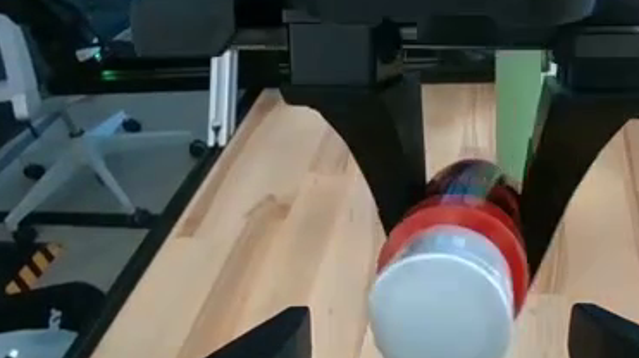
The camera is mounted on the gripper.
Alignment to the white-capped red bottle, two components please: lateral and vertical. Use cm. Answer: 0.2 left; 1.2 up
